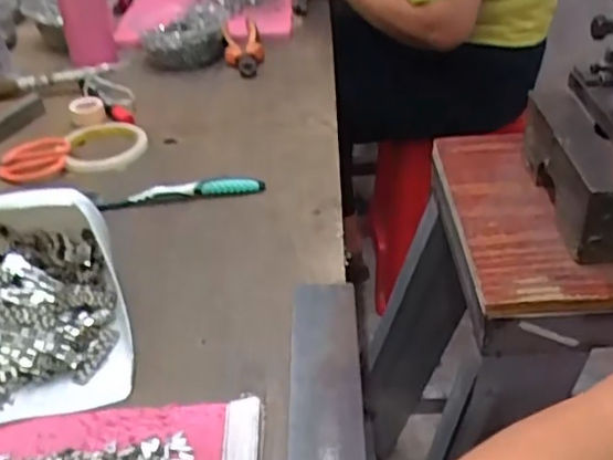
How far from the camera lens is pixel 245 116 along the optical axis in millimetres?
850

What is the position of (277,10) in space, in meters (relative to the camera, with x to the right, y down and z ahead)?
(-0.049, -0.375, 1.177)

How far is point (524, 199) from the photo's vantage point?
28.12 inches

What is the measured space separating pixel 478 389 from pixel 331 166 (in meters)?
0.272

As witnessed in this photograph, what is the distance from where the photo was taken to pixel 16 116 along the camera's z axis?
81.5cm

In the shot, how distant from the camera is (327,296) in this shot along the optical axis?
548mm

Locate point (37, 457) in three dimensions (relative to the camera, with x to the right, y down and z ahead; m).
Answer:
(-0.166, 0.140, 0.431)

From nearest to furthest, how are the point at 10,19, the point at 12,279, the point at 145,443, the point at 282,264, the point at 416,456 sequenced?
the point at 145,443, the point at 12,279, the point at 282,264, the point at 10,19, the point at 416,456

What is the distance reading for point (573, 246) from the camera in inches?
25.09

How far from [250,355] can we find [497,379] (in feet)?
0.852

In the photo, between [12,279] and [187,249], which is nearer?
[12,279]

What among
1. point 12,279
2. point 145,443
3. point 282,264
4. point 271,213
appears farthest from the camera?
point 271,213

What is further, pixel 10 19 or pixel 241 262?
pixel 10 19

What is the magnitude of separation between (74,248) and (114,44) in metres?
0.521

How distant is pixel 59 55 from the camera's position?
41.22 inches

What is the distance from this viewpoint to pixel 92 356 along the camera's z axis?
503 millimetres

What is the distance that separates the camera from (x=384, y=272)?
1.528 m

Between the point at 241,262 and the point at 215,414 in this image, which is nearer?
the point at 215,414

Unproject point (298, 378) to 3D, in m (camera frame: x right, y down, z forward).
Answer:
(-0.005, 0.105, 0.486)

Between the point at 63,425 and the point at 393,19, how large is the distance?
88.7 cm

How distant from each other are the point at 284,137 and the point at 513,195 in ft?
0.867

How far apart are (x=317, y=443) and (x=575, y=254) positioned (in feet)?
1.063

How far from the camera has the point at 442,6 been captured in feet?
3.580
